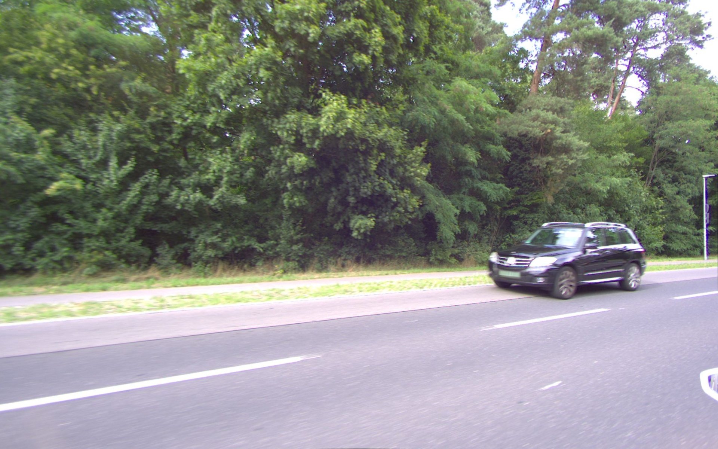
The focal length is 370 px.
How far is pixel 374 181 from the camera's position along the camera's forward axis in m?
12.4

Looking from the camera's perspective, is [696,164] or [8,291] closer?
[8,291]

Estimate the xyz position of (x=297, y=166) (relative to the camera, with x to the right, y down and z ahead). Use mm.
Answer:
(-1964, -1792, 11323)

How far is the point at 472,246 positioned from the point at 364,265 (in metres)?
6.49

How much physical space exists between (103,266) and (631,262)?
48.8 ft

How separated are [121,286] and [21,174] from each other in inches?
171

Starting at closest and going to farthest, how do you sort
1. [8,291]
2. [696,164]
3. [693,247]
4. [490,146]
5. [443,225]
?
1. [8,291]
2. [443,225]
3. [490,146]
4. [696,164]
5. [693,247]

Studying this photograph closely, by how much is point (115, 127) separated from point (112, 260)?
3.77 meters

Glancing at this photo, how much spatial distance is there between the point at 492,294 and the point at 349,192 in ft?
20.5

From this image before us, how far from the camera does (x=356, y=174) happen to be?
1204 cm

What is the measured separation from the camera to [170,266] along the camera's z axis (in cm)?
1206

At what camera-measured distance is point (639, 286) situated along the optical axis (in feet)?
31.7

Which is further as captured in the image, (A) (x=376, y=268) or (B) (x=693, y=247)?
(B) (x=693, y=247)

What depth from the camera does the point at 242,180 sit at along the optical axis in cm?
1250

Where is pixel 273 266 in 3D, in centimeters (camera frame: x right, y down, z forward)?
(-289, 124, 1212)

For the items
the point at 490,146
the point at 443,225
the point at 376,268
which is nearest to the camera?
the point at 376,268

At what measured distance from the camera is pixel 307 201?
13182 mm

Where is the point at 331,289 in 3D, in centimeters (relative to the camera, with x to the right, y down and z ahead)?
(-70, 136, 839)

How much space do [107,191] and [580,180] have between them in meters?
23.2

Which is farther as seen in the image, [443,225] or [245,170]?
[443,225]

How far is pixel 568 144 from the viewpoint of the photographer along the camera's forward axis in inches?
689

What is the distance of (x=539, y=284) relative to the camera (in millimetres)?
9580

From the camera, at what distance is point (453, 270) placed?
13745mm
